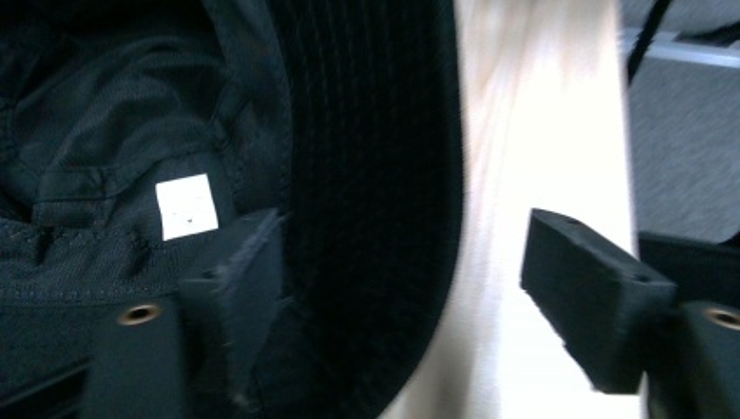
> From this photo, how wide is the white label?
2.3 cm
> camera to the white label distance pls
16.0 cm
